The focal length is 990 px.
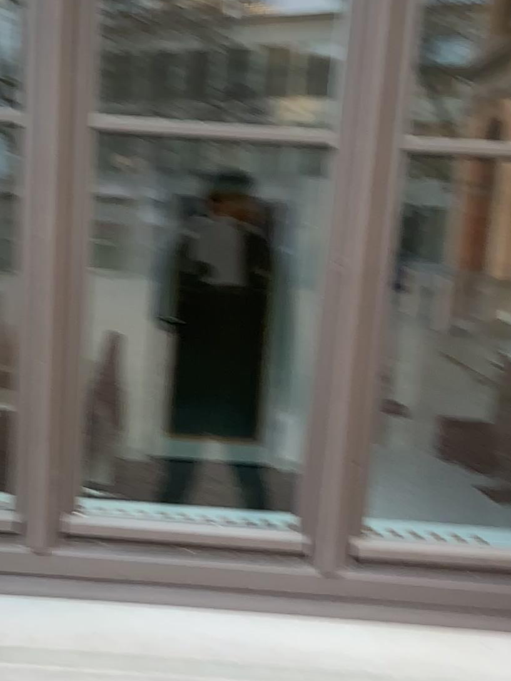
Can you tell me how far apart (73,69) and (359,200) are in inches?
22.4

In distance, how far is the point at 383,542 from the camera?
6.39 ft

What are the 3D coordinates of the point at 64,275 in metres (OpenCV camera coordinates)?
(-0.36, -0.12, 1.86)

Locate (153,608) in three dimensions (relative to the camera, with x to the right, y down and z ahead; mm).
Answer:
(-190, 500, 1813)

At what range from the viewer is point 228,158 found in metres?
1.89

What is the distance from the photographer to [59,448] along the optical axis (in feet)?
6.19

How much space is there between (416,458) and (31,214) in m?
2.53

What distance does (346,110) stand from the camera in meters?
1.83

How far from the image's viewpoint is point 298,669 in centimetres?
172

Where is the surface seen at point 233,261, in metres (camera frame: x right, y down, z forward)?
(-0.04, -0.15, 1.90)

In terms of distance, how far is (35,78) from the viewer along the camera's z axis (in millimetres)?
1824

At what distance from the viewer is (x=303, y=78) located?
72.9 inches

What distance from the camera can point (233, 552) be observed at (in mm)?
1925

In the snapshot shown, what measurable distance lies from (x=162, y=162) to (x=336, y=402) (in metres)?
0.56

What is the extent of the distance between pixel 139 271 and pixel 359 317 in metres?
0.43

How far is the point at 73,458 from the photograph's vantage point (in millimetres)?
1909
